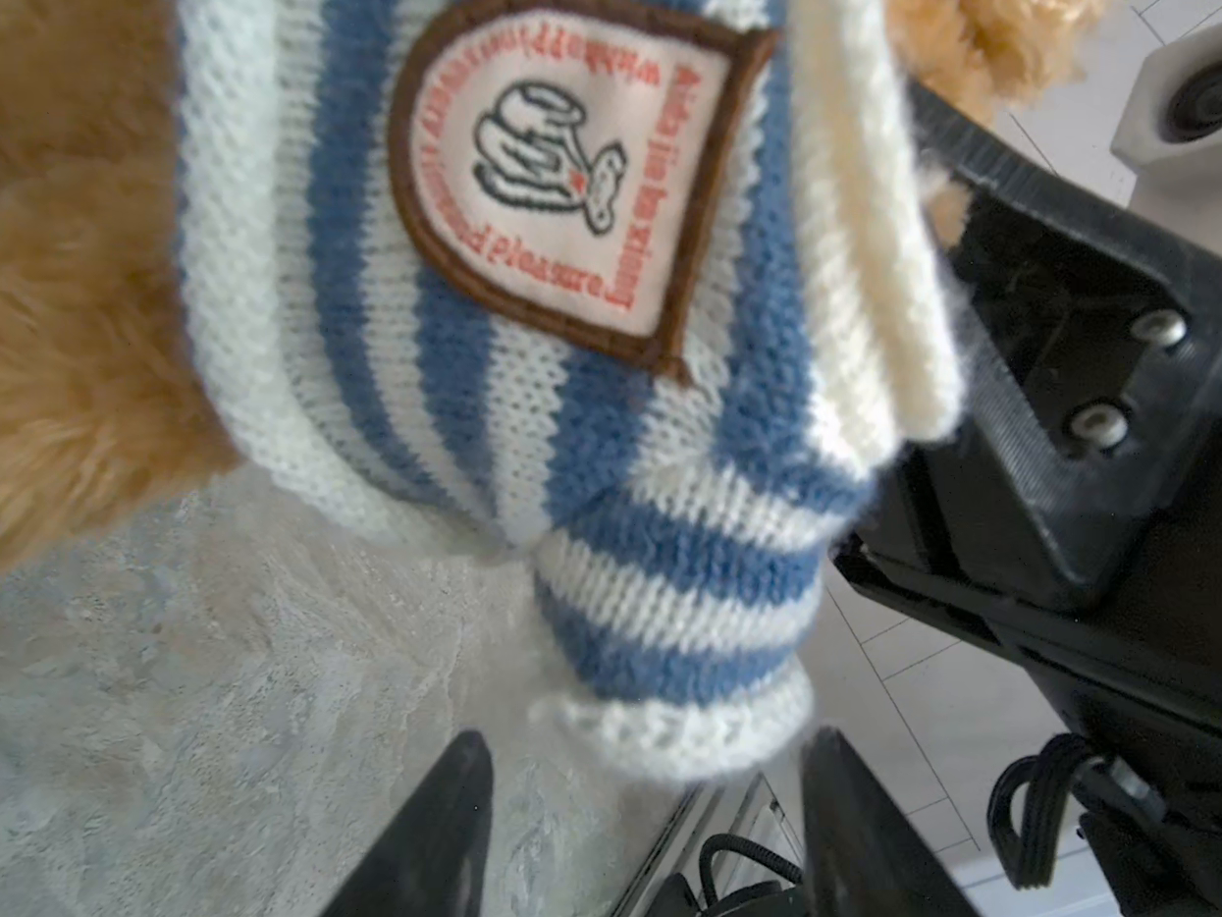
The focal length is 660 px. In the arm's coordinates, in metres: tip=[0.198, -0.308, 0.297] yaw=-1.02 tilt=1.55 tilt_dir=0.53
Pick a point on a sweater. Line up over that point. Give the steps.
Sweater: at (562, 292)
Going straight down, the gripper lands: below the image
Offset right in the image ≈ -0.055 m
Offset up in the image ≈ 0.002 m
Image right, in the arm's axes = (cos(yaw), sin(yaw)) = (cos(-1.02), sin(-1.02)) = (0.523, -0.852)
Image up, in the arm's axes = (-sin(yaw), cos(yaw)) = (0.852, 0.523)
Move = offset right × image right + offset up × image up = -0.055 × (0.523, -0.852) + 0.002 × (0.852, 0.523) = (-0.027, 0.048) m
New position = tip + move = (0.198, -0.308) + (-0.027, 0.048) = (0.171, -0.260) m
Distance to move = √((-0.027)² + 0.048²) = 0.055 m
Lined up before moving (within 0.02 m)? 0.055 ≥ 0.02, so no
